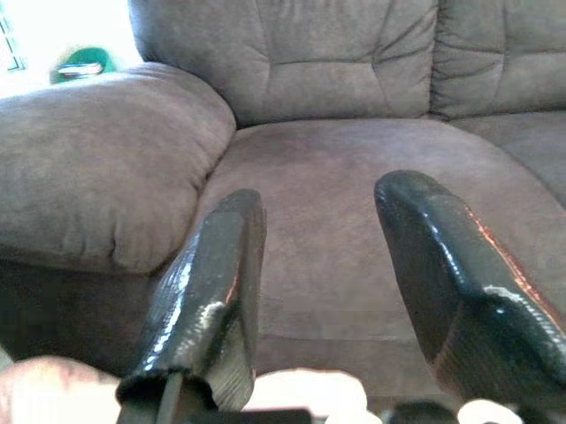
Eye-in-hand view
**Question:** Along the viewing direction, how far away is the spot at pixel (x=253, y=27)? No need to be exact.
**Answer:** 29 inches

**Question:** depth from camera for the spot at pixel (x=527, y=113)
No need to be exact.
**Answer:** 30 inches

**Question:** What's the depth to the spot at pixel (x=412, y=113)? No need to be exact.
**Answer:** 31 inches

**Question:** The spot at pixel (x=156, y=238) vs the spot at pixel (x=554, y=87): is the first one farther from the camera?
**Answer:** no

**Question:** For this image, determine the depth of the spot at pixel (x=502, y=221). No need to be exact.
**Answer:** 16 inches

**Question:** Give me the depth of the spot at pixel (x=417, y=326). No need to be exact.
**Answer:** 3 inches

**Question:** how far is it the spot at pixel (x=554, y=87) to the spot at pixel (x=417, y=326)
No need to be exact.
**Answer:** 37 inches

